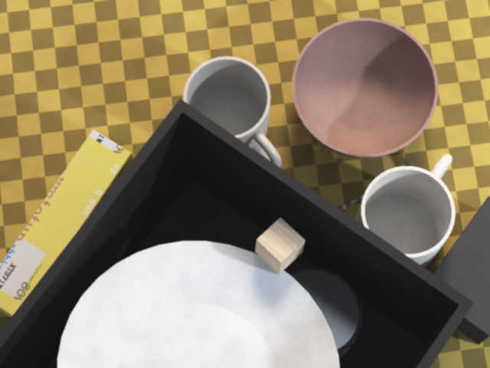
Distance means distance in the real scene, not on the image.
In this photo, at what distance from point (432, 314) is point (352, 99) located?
27.9 cm

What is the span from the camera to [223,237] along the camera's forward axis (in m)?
1.324

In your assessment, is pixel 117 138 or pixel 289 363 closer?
pixel 289 363

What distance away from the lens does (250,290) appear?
3.801 feet

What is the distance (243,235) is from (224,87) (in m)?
0.156

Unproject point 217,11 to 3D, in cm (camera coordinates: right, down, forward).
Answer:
(-2.9, -18.1, 138.9)

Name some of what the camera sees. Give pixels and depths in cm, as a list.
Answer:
- mug (234, 100): 135.9 cm
- bowl (364, 87): 136.4 cm

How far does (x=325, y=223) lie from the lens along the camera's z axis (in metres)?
1.141

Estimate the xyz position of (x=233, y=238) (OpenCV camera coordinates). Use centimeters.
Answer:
(-1.1, 5.5, 132.3)

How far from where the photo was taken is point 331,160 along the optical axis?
1.348m

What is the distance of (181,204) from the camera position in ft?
4.370

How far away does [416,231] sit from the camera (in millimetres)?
1325

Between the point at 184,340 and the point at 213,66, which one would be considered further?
the point at 213,66

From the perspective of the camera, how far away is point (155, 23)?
138.5 cm

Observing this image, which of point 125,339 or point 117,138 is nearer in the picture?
point 125,339

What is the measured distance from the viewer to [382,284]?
3.943 ft

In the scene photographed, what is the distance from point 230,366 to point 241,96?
1.099 feet

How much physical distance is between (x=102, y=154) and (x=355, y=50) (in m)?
0.279
